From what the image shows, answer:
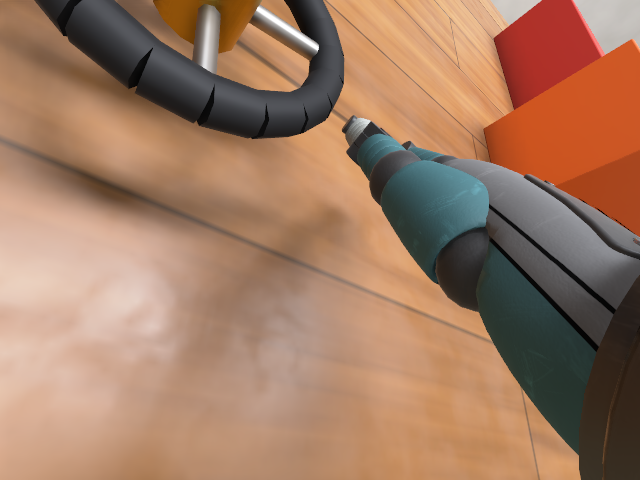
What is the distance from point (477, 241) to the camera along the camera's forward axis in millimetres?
74

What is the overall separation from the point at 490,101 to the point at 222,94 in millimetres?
548

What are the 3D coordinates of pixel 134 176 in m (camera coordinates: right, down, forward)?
(-0.078, -0.027, 0.149)

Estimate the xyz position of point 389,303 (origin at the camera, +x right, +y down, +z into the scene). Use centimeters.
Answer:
(4.4, 4.0, 22.4)

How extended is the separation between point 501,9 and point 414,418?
120.35 inches

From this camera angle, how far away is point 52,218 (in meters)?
0.125

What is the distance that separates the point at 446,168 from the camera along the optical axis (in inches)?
3.61

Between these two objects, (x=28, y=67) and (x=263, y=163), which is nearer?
(x=28, y=67)

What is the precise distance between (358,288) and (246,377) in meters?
0.087

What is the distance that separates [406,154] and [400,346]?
0.146 meters

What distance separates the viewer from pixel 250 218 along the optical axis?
0.589 ft

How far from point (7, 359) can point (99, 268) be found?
0.120 ft

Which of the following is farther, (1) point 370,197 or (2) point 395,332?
(1) point 370,197

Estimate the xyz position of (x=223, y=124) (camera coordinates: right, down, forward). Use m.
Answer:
(-0.030, -0.036, 0.110)

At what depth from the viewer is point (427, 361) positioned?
22.7 cm

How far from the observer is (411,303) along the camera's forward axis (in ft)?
0.781

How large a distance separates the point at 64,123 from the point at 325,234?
0.432 ft

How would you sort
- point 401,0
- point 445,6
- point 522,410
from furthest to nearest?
point 445,6
point 401,0
point 522,410

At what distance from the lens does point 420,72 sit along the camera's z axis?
1.313ft

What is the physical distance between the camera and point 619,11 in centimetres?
241.0

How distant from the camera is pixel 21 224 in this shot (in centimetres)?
11.9

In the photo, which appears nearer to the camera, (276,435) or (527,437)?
(276,435)

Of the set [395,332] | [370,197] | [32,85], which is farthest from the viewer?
[370,197]
